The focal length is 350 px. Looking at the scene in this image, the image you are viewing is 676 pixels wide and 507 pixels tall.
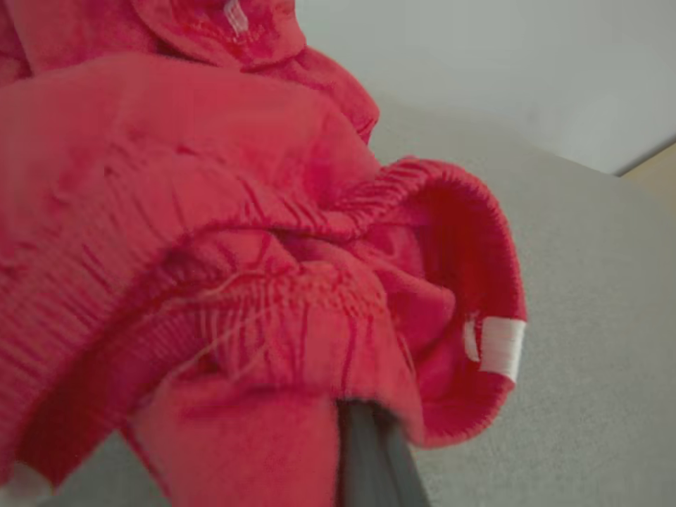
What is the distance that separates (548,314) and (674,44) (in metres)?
0.619

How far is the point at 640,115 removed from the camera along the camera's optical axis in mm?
641

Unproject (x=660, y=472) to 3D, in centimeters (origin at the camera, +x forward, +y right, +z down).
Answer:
(18.1, 18.5, 12.4)

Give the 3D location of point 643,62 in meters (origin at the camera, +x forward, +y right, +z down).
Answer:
(0.552, 0.483, -0.303)

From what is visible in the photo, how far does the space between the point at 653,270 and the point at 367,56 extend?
0.419 metres

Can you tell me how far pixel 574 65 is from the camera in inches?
21.52

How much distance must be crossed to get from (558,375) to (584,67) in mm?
577

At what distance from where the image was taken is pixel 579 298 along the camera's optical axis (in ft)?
0.741

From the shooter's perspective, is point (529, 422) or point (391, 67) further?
point (391, 67)

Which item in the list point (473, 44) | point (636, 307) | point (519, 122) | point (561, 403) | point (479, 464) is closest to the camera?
point (479, 464)

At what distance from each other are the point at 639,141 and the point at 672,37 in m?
0.223

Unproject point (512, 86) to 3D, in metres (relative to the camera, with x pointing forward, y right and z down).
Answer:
(0.567, 0.277, -0.265)

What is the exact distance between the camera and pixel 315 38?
0.459 metres

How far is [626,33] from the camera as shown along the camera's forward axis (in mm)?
507

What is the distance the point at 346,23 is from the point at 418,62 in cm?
12.3

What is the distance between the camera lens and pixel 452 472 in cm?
13.3

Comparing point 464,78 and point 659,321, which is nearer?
point 659,321

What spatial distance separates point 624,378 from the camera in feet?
0.673

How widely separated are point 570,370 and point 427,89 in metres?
0.483

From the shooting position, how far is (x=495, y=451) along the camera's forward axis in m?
0.145

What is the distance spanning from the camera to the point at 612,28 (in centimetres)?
49.9

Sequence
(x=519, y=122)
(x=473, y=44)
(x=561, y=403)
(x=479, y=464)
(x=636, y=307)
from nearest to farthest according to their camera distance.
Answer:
1. (x=479, y=464)
2. (x=561, y=403)
3. (x=636, y=307)
4. (x=473, y=44)
5. (x=519, y=122)
